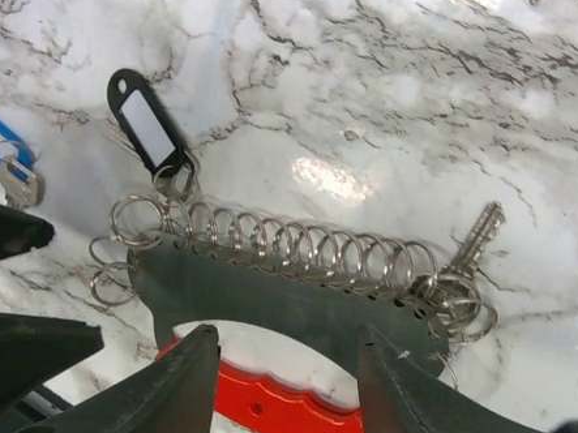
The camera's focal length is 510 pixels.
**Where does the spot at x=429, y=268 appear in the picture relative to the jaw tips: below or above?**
above

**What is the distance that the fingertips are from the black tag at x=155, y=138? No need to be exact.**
roughly 11 centimeters

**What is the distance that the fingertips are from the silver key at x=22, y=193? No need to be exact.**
roughly 18 centimeters

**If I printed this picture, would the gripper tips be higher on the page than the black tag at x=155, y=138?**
no

